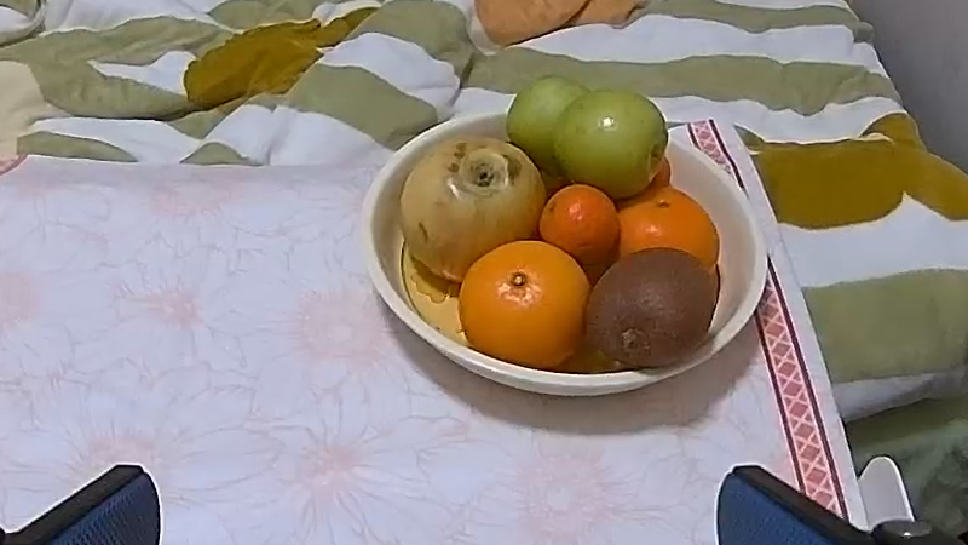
Suppose two grippers wait at opposite side edges of the image. Which one, left or right, has the longer reach to the bowl seen at x=697, y=175?
Options: right | left
Answer:
left
If you read the photo like a line of English text, does the bowl seen at x=697, y=175 come before or after the middle?
Options: after | before
Answer:
after
